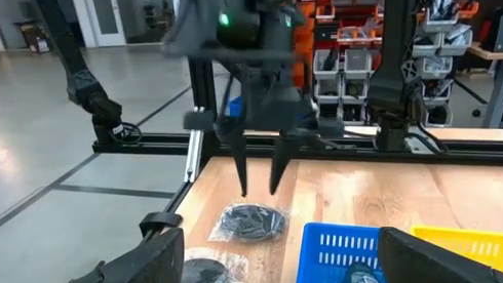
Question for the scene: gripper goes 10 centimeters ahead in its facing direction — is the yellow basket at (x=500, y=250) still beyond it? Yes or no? yes
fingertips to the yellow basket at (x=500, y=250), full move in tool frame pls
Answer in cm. right 26.2 centimeters, down 13.7 centimeters, forward 21.2 centimeters
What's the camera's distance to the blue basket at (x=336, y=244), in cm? approx. 39.1 centimeters
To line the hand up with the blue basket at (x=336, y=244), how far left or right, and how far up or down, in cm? right 9.3 centimeters, down 14.9 centimeters
